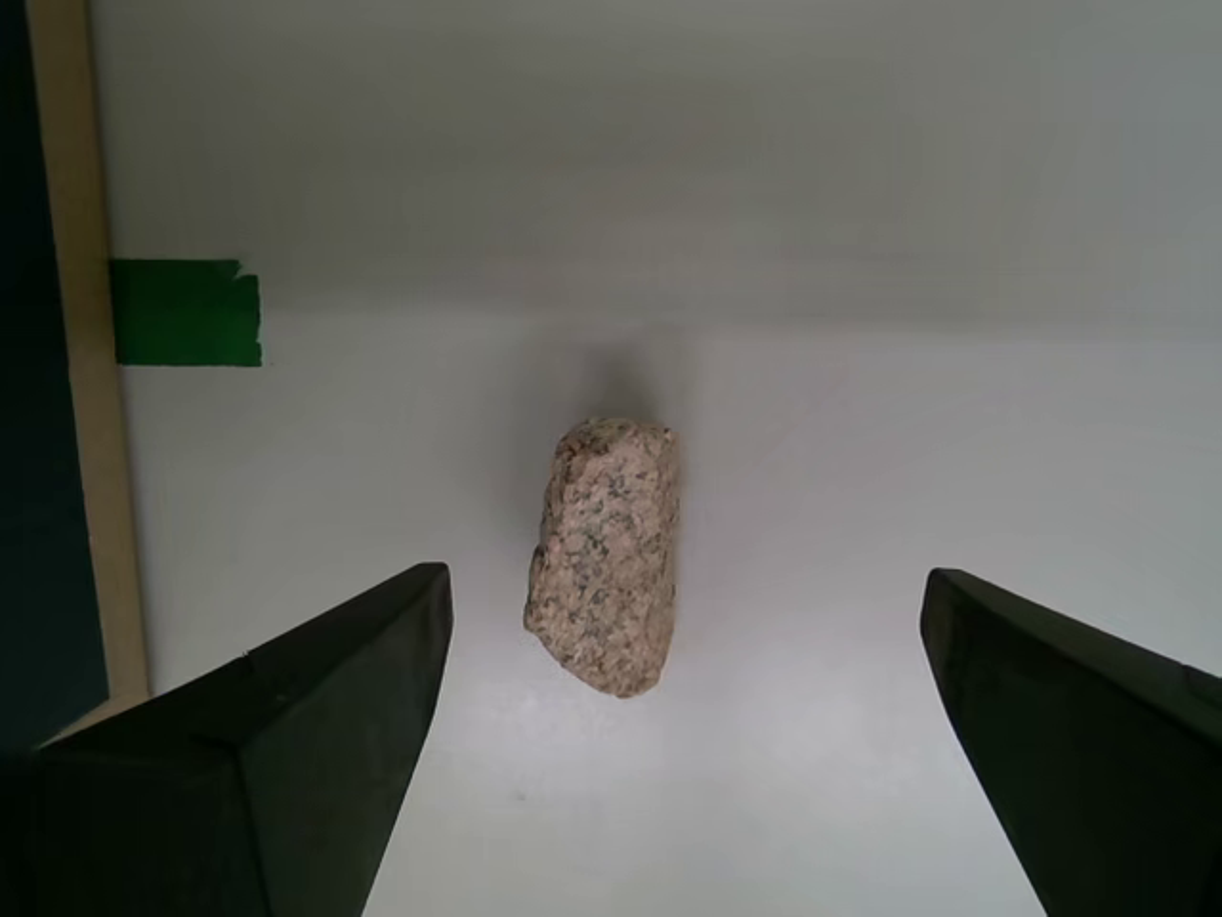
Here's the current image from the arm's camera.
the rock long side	0.057 metres
